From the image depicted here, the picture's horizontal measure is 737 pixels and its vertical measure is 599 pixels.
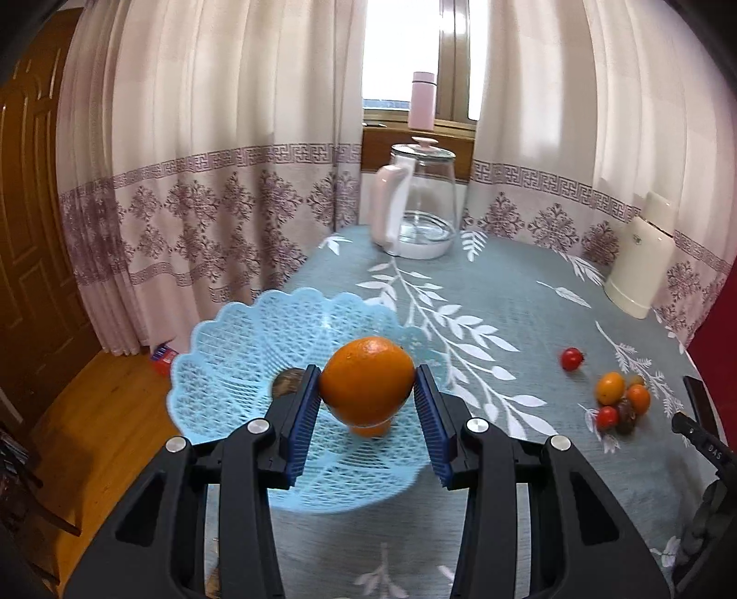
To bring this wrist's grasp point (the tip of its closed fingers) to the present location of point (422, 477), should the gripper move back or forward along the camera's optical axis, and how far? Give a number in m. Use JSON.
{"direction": "forward", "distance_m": 0.056}

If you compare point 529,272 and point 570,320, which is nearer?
point 570,320

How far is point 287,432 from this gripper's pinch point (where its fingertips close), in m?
0.060

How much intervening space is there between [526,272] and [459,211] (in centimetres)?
25.3

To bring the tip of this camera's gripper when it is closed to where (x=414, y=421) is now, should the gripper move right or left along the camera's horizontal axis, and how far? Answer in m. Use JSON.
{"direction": "right", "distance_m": 0.039}

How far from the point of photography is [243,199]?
653mm

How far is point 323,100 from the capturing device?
0.525m

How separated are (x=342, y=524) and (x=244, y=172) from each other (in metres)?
0.729

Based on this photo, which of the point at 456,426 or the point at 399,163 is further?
the point at 399,163

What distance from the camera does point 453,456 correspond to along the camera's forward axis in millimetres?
68

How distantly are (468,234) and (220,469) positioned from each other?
62.9 cm

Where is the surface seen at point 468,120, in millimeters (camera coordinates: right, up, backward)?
(292, 517, -649)

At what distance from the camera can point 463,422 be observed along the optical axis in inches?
3.15

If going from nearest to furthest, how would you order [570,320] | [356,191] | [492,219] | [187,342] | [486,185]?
[570,320], [486,185], [492,219], [356,191], [187,342]

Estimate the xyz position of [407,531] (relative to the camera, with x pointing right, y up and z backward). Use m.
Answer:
(0.029, -0.160, -0.150)

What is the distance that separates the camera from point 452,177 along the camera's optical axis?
455 millimetres

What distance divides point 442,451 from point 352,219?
2.280ft

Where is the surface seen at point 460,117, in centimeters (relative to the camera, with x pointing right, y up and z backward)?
(27.0, 52.5, -64.9)

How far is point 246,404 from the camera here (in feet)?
0.717

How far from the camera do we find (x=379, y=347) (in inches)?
4.43

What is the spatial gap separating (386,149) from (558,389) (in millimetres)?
620

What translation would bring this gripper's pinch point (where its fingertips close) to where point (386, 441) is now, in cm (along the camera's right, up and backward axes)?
(1.7, -7.6, -7.7)

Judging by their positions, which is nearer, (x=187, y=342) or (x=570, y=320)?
(x=570, y=320)

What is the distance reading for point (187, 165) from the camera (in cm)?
70.3

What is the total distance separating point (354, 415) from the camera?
10.8cm

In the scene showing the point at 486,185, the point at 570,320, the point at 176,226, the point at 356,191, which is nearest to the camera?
the point at 570,320

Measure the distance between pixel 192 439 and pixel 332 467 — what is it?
0.344 feet
